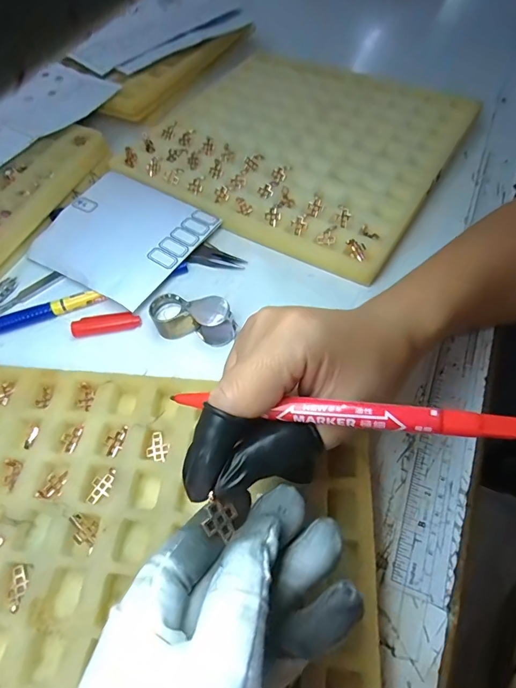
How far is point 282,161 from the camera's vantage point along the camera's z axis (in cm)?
37.7

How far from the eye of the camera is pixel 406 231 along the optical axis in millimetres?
328

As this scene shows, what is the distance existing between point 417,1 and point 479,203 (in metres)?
0.513

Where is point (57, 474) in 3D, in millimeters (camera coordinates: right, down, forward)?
(-114, 74, 237)

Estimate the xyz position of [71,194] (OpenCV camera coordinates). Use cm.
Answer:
(-16.4, -13.1, 36.8)

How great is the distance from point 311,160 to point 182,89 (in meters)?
0.167

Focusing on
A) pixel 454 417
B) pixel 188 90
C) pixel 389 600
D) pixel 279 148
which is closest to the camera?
pixel 454 417

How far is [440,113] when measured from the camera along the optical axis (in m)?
0.401

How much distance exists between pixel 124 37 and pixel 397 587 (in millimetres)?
559

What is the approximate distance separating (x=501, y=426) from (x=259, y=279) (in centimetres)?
21.0

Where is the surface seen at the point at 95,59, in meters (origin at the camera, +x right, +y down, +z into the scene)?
(-0.168, -0.295, 0.434)

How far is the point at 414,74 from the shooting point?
31.99 inches

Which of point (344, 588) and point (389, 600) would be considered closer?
point (344, 588)

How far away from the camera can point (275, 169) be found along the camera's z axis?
14.48 inches

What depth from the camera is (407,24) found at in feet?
2.341

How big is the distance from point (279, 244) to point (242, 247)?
0.103ft

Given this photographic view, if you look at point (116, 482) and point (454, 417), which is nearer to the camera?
point (454, 417)

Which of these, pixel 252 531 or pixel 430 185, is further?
pixel 430 185

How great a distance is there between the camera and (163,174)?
369mm

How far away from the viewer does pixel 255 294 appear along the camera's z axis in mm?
312

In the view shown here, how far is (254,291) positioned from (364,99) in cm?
25.8

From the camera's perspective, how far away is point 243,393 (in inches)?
6.12

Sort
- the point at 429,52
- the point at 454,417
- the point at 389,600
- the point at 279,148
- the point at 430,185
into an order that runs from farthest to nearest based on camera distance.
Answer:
the point at 429,52
the point at 279,148
the point at 430,185
the point at 389,600
the point at 454,417
